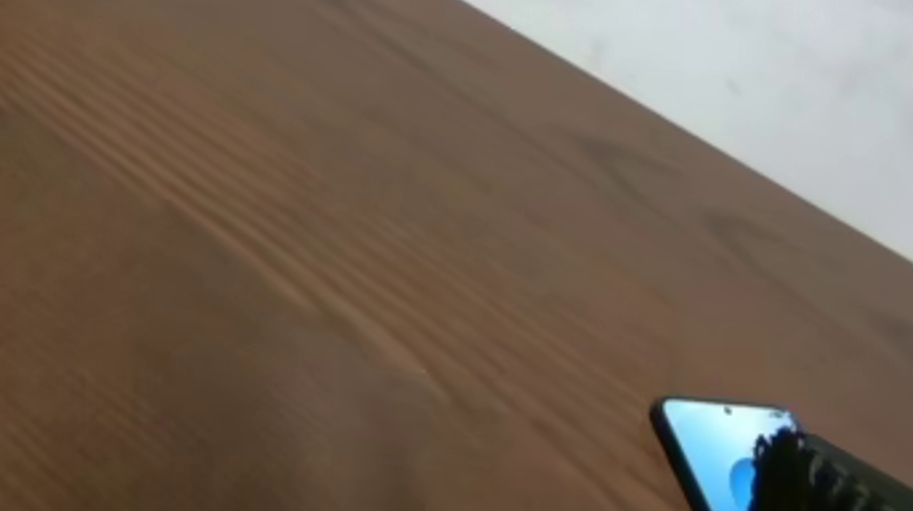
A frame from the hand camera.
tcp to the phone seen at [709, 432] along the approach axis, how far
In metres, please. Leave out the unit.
0.198
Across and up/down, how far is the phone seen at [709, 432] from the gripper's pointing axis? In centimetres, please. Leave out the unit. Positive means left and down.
(-14.8, 18.0)
